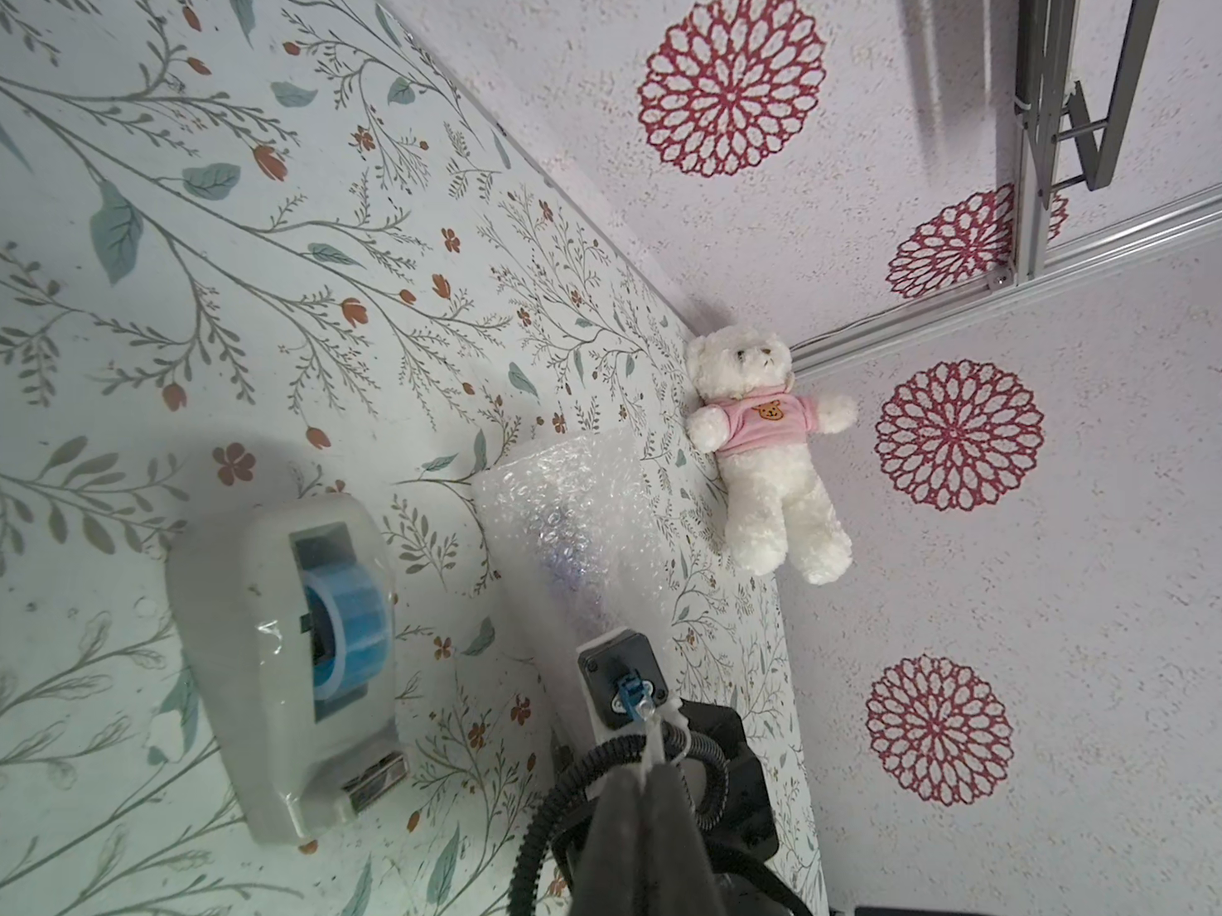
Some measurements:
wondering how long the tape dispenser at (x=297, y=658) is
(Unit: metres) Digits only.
0.104
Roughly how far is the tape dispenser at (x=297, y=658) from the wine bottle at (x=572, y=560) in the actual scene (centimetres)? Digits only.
17.3
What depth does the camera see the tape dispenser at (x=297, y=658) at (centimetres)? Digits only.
19.1
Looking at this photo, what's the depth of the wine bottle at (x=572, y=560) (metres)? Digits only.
0.347
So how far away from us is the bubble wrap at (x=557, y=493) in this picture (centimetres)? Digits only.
35.3
